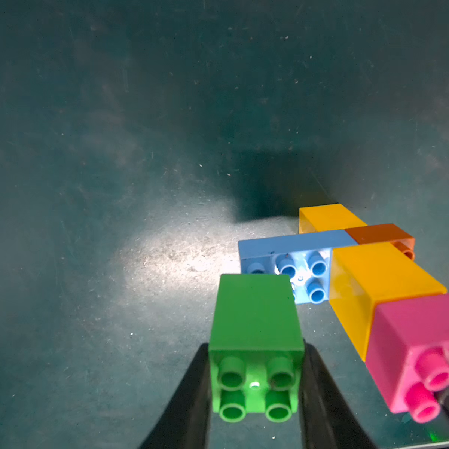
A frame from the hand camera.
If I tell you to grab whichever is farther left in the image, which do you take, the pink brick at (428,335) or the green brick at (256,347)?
the green brick
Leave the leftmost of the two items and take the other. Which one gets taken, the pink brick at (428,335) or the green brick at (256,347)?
the pink brick
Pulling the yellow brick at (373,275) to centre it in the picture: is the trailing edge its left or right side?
right
